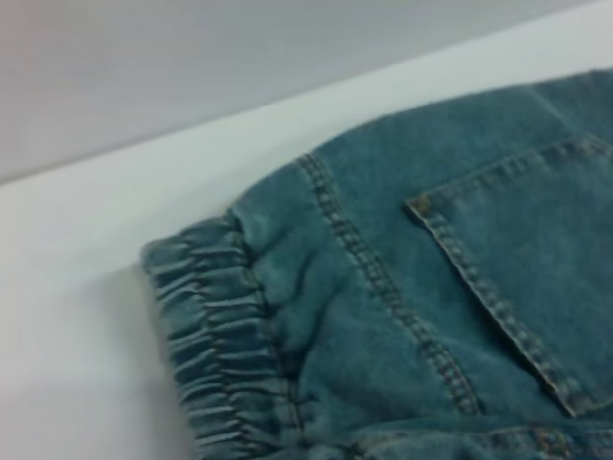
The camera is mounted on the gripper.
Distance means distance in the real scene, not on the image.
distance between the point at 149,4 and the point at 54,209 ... 10.9cm
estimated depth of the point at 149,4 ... 31.2cm
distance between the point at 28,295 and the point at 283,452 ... 13.3cm
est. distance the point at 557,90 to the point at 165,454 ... 29.0cm
